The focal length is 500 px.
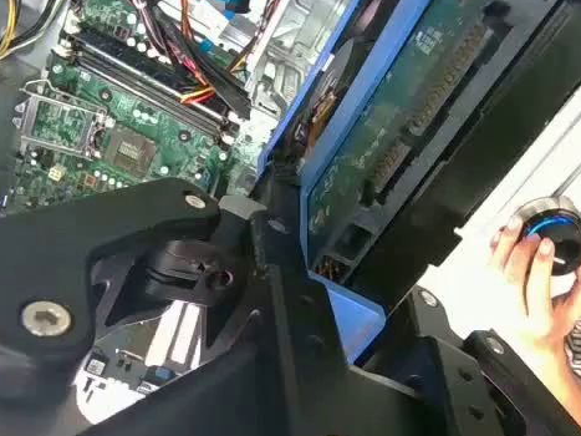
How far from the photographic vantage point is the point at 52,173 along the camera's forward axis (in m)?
0.462

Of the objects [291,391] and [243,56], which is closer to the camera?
[291,391]

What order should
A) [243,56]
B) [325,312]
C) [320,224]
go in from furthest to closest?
[243,56]
[320,224]
[325,312]

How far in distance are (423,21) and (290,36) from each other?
1.024 feet

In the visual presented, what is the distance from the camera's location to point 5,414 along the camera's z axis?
0.061 m

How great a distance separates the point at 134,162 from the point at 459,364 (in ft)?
1.376

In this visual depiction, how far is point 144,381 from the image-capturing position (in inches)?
16.46

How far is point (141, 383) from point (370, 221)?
14.48 inches

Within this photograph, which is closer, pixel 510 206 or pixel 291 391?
pixel 291 391

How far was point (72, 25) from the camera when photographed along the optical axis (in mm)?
397

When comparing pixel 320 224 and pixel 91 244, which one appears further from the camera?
pixel 320 224

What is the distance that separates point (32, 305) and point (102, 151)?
1.397 ft

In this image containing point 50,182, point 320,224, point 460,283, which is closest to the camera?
point 320,224

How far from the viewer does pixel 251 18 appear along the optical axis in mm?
412

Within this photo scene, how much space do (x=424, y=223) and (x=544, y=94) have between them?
0.035 meters

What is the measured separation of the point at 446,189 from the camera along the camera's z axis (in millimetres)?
106

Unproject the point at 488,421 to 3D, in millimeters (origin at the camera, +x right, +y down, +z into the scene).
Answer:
(33, 34, 80)

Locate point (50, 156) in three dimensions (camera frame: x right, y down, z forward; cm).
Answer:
(-22.4, -5.7, 46.3)

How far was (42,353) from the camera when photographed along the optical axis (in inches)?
2.37

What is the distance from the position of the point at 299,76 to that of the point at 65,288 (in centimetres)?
37.9

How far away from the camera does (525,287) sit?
46.4cm

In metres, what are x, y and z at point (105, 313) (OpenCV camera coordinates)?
(-0.035, 0.018, 0.093)

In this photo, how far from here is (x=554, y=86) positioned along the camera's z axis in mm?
94
